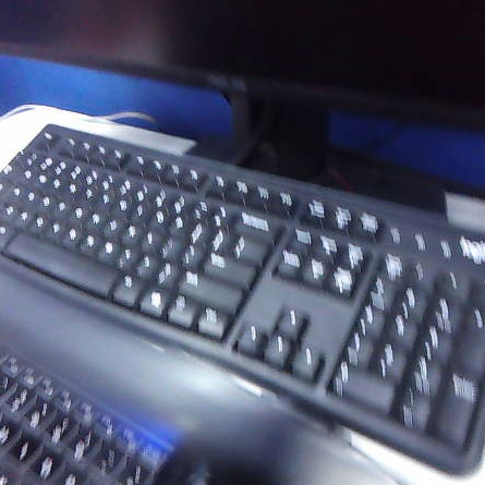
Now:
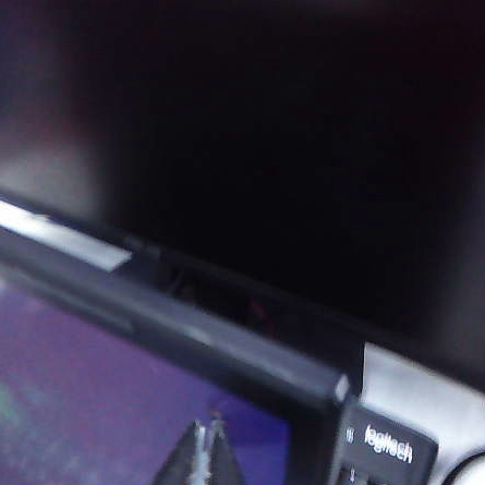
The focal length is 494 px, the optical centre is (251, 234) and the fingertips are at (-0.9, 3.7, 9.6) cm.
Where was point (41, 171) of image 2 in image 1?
[110, 38]
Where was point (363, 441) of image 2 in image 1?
[462, 256]
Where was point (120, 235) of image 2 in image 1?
[199, 77]
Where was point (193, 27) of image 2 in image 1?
out of view
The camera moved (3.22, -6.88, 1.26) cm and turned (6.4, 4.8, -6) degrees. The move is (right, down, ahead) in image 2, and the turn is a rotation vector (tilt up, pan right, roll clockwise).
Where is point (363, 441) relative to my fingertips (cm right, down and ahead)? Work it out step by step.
Match in image 1: (462, 256)
Lens distortion: small
Without the rotation = (462, 256) rotated by (-6.4, -4.8, 6) degrees = (411, 330)
Disparity in y = 330 − 441 = -111 px
Pixels from centre = 330 − 234 = 96 px
Depth = (focal length × move down − pixels from centre × move ahead) ÷ disparity = (494 × (-6.88) − 96 × 1.26) ÷ (-111) = (-3398.72 − 120.96) ÷ (-111) = -3519.68 ÷ (-111) = 31.7 cm
Right of the camera = (x − centre x) × depth ÷ focal length = (363 − 251) × 31.7 ÷ 494 = 7.2 cm
Down from the camera = (y − centre y) × depth ÷ focal length = (441 − 234) × 31.7 ÷ 494 = 13.3 cm
Offset = (right, down, depth) − fingertips = (7.2, 13.3, 31.7) − (-0.9, 3.7, 9.6) = (8.1, 9.6, 22.1) cm
Would closing now pinch that exact spot? no
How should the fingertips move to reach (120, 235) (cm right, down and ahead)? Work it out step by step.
Match in image 1: (199, 77)
Lens distortion: small
Without the rotation = (199, 77) rotated by (-6.4, -4.8, 6) degrees = (173, 128)
Disparity in y = 128 − 235 = -107 px
Pixels from centre = 128 − 234 = -106 px
Depth = (focal length × move down − pixels from centre × move ahead) ÷ disparity = (494 × (-6.88) − (-106) × 1.26) ÷ (-107) = (-3398.72 − (-133.56)) ÷ (-107) = -3265.16 ÷ (-107) = 30.5 cm
Right of the camera = (x − centre x) × depth ÷ focal length = (120 − 251) × 30.5 ÷ 494 = -8.1 cm
Down from the camera = (y − centre y) × depth ÷ focal length = (235 − 234) × 30.5 ÷ 494 = 0.1 cm
Offset = (right, down, depth) − fingertips = (-8.1, 0.1, 30.5) − (-0.9, 3.7, 9.6) = (-7.2, -3.6, 20.9) cm
Would closing now pinch that exact spot? no
